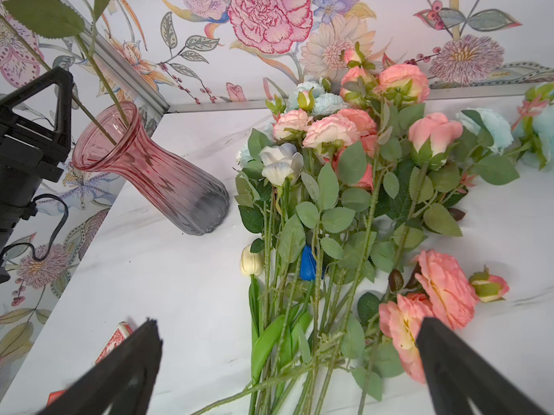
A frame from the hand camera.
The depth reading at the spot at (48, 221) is 604 millimeters.
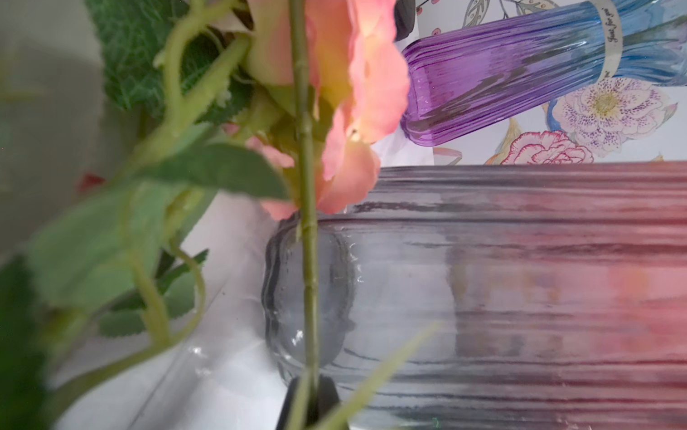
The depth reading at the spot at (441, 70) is 313 millimeters.
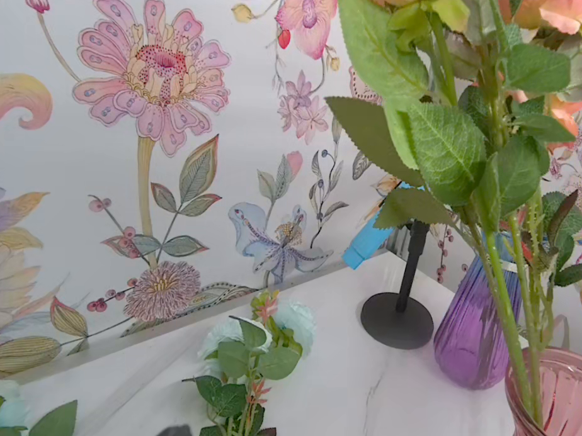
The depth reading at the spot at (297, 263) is 730 millimeters.
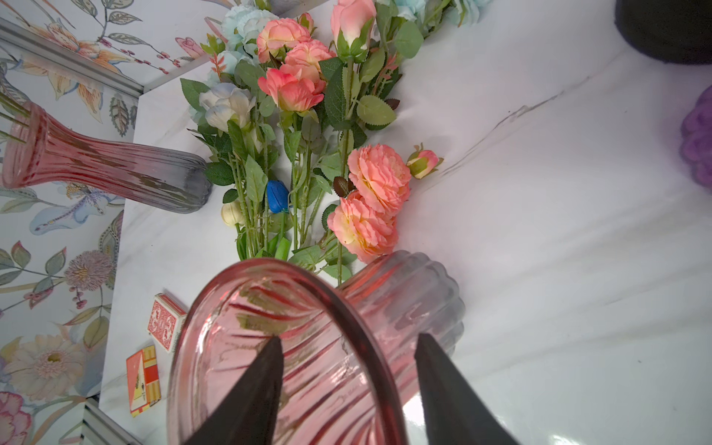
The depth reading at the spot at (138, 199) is 392 millimeters.
